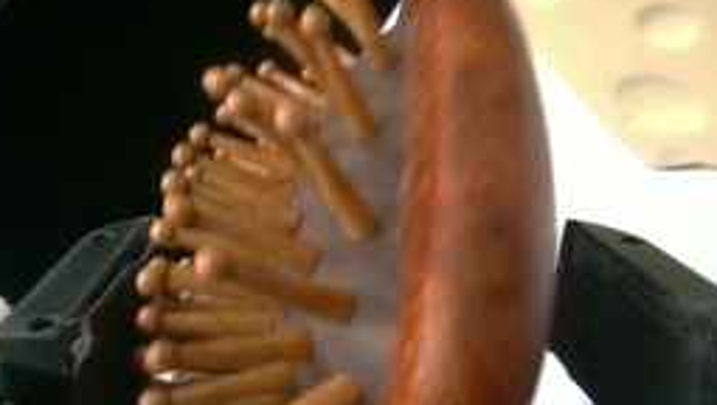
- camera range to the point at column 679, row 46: 0.188 metres
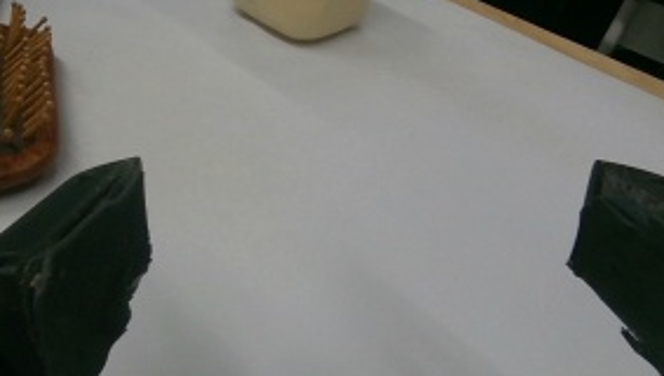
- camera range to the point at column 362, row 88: 0.318 metres
